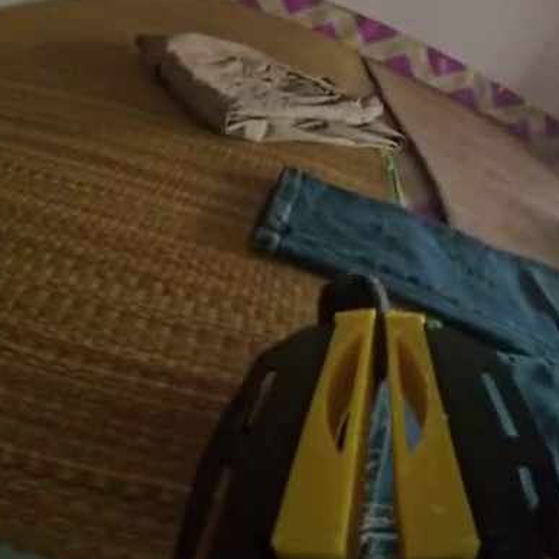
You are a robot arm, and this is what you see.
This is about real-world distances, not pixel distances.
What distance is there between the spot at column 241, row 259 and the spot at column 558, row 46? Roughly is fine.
Roughly 244 cm
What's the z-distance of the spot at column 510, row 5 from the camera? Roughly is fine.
Roughly 165 cm
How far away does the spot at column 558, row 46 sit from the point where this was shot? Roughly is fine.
Roughly 172 cm
